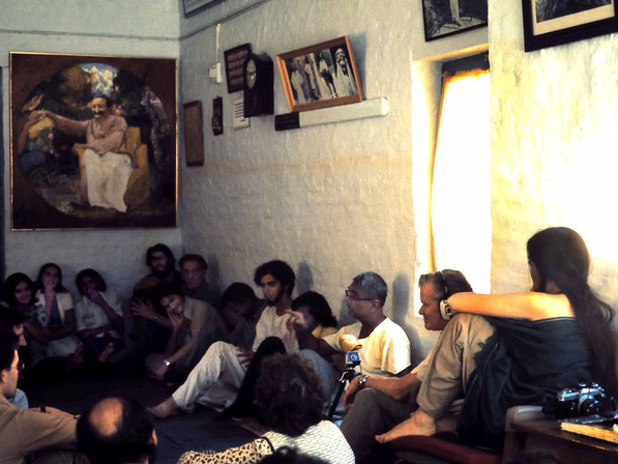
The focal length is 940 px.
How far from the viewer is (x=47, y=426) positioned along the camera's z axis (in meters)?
3.55

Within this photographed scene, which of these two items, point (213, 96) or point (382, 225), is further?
point (213, 96)

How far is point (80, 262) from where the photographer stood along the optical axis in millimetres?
9993

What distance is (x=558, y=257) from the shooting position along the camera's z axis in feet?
14.0

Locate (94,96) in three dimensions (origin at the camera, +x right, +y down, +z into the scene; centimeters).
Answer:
(-225, -142, 988)

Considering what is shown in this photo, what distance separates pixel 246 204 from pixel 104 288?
205cm

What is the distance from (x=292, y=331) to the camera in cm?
689

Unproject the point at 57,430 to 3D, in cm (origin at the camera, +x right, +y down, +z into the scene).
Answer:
(-95, 75, 356)

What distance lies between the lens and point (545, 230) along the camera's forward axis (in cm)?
431

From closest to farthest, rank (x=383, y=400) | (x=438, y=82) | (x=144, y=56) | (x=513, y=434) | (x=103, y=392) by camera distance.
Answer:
1. (x=513, y=434)
2. (x=383, y=400)
3. (x=438, y=82)
4. (x=103, y=392)
5. (x=144, y=56)

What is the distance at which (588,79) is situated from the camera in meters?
4.36

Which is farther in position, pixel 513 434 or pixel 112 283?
pixel 112 283

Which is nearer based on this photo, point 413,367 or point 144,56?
point 413,367

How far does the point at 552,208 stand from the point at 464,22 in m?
1.62

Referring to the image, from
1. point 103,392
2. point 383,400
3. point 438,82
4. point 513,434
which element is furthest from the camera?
point 103,392

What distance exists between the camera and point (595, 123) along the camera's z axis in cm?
433

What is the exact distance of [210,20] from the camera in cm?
923

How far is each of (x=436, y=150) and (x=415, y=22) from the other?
2.76 feet

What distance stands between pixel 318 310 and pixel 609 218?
9.50 feet

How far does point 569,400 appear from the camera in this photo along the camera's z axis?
401 centimetres

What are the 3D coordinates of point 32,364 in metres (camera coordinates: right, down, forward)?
(-2.55, 1.22, 8.71)

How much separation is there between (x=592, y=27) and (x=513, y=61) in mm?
525

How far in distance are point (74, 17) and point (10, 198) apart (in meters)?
1.99
